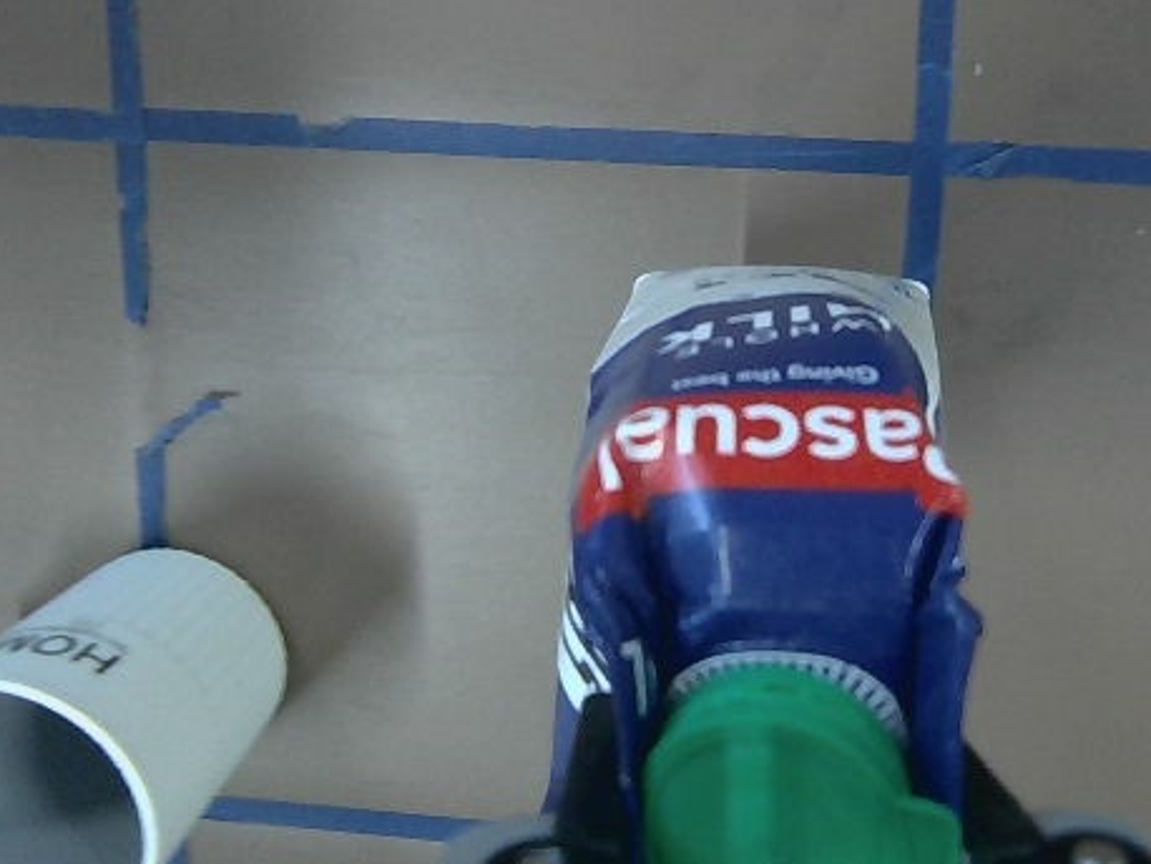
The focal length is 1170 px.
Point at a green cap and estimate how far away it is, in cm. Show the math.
Position in the image: (790, 835)
Edges: (647, 803), (931, 803)
Apparent size = 931 - 647 = 284 px
True size ≈ 2.9 cm
Distance = focal length * true size / apparent size = 1170 * 2.9 / 284 = 11.9 cm
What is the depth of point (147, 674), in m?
0.328
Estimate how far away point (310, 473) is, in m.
0.382
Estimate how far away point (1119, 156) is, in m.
0.337
